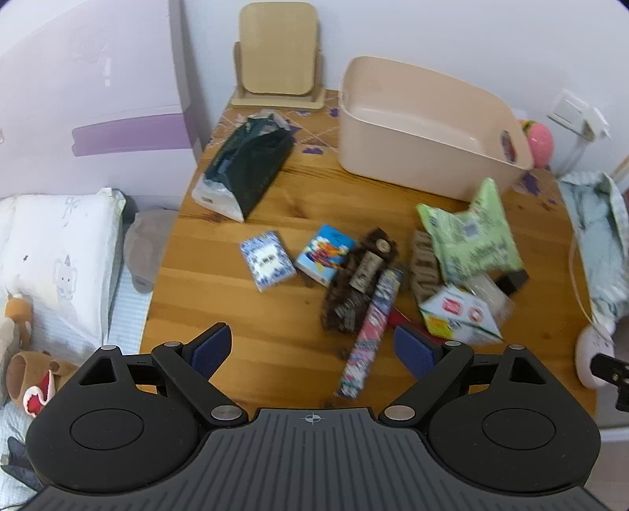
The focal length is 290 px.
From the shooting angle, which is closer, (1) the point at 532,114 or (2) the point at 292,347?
(2) the point at 292,347

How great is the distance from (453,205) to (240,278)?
0.332m

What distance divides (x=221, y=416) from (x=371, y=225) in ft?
1.227

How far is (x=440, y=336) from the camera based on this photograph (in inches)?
11.52

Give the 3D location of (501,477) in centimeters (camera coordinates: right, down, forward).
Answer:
(3.5, 4.1, 3.6)

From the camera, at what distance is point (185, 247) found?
0.378 m

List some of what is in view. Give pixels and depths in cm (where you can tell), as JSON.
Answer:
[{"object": "long patterned stick pack", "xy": [371, 331], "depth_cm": 31.8}, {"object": "wooden stand", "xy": [279, 55]}, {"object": "triangular white snack pack", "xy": [460, 314]}, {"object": "pillow", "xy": [59, 251]}, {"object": "empty beige bin", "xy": [424, 129], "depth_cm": 47.8}, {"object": "brown plush strip", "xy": [357, 279], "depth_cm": 33.0}]

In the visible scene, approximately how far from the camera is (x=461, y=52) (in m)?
0.383

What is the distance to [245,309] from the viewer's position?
1.146ft

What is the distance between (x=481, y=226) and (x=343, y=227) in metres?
0.188

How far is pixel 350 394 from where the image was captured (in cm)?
30.3

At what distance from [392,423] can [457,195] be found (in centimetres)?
40.6

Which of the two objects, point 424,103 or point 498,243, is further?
point 424,103

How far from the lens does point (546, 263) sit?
0.421 meters

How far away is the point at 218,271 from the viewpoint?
0.368 metres

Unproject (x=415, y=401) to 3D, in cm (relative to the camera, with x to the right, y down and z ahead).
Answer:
(2.5, 3.5, 6.6)

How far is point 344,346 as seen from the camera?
33.8 centimetres
